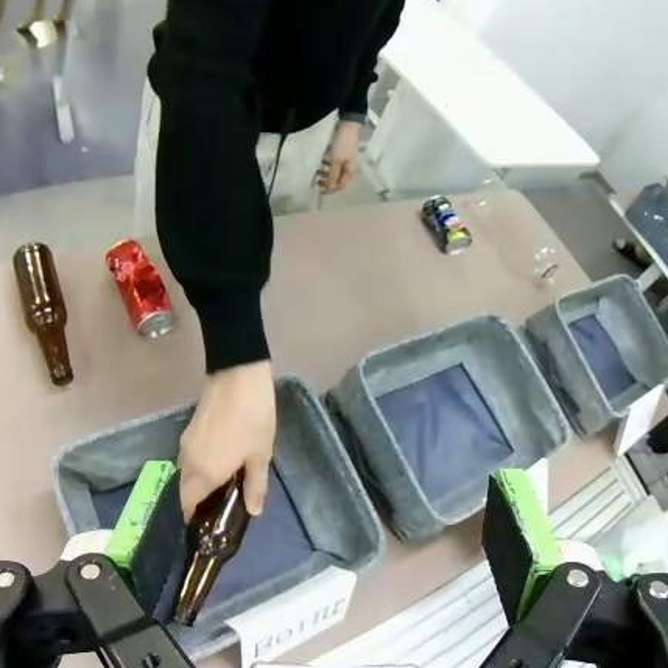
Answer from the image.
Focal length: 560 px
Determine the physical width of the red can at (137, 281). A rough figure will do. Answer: 6 centimeters
